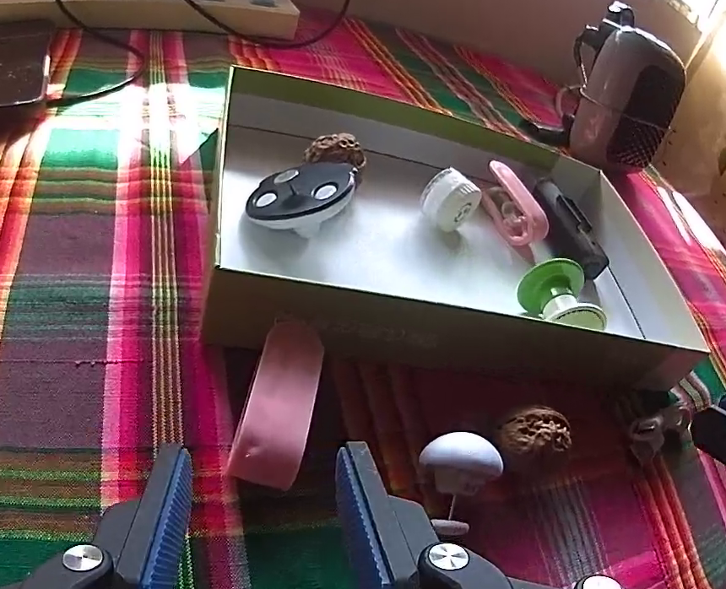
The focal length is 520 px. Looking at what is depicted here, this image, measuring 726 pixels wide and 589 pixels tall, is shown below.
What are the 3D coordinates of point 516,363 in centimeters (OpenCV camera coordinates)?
(6.0, 2.5, 19.4)

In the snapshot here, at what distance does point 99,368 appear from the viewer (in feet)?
0.475

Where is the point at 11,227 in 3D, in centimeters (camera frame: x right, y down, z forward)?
(-13.5, -2.9, 16.8)

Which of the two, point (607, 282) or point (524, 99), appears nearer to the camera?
point (607, 282)

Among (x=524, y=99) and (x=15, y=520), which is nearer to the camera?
(x=15, y=520)

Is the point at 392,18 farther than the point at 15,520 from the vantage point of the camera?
Yes

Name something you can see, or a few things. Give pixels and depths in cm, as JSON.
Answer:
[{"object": "walnut", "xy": [534, 428], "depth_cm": 16.3}, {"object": "power strip", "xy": [144, 6], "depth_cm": 32.4}, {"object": "white mushroom-shaped knob", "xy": [461, 462], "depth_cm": 14.3}, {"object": "shallow green-edged box", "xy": [431, 335], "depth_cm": 17.3}, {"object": "pink flat case", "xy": [275, 419], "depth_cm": 13.1}]

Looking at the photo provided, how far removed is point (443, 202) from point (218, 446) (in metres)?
0.153

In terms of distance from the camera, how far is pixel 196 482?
0.436 ft

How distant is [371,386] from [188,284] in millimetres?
75

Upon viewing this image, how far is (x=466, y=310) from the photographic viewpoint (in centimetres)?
16.6

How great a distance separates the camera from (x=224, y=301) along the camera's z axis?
150 millimetres

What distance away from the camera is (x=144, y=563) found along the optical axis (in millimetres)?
69

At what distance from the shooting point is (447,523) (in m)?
0.142

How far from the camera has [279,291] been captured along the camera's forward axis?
5.86 inches

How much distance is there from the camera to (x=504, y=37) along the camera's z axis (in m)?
0.574

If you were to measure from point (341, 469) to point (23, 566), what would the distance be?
0.086 meters

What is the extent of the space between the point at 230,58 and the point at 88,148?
0.494ft
